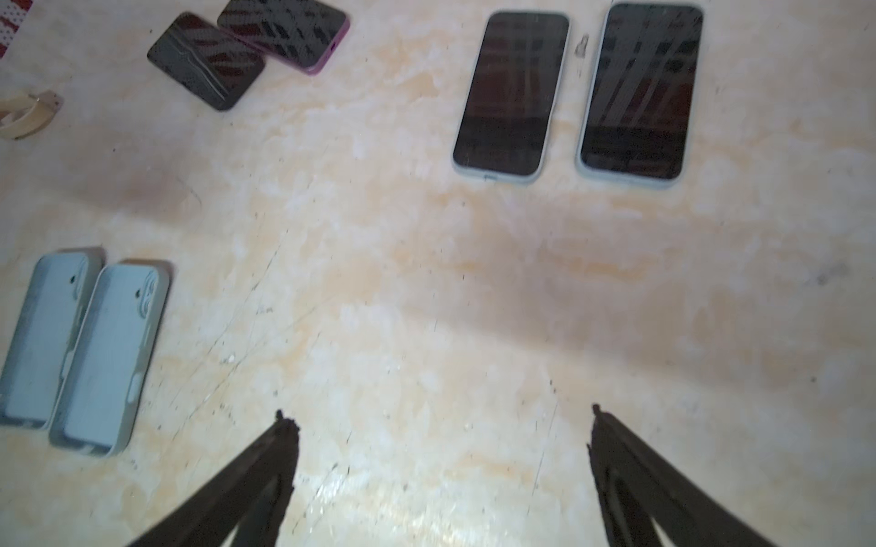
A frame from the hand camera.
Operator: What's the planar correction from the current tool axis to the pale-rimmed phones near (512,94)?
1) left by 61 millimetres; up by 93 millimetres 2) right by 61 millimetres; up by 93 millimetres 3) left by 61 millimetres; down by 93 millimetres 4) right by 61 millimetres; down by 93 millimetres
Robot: 2
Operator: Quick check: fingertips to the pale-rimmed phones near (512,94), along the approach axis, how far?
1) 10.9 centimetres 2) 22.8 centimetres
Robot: 2
